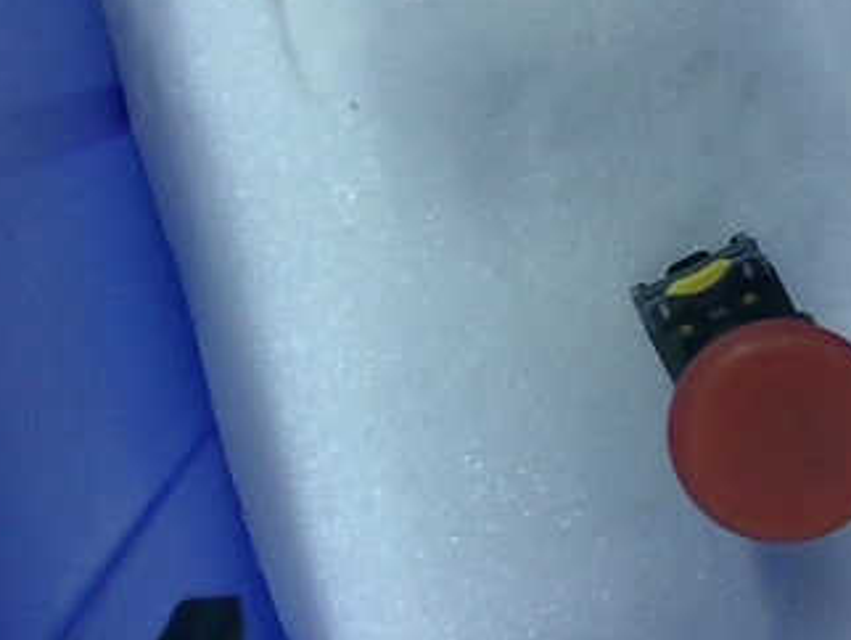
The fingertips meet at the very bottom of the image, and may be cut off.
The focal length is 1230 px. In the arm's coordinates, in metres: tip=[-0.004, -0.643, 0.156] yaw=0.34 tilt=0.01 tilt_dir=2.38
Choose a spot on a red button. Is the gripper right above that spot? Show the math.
Red button: at (778, 424)
Where the gripper would land: (577, 380)
Gap right in the image ≈ 0.031 m
Gap up in the image ≈ 0.012 m, after correcting for the viewing angle (in raw pixels, the point is below the landing spot)
Image right, in the arm's axes = (cos(yaw), sin(yaw)) = (cos(0.34), sin(0.34)) = (0.943, 0.333)
Image up, in the arm's axes = (-sin(yaw), cos(yaw)) = (-0.333, 0.943)
Move = gap right × image right + gap up × image up = 0.031 × (0.943, 0.333) + 0.012 × (-0.333, 0.943) = (0.025, 0.022) m
Target = tip + move = (-0.004, -0.643) + (0.025, 0.022) = (0.021, -0.621) m
Distance to move = √(0.025² + 0.022²) = 0.033 m
Lined up (within 0.02 m)? 0.033 ≥ 0.02, so no
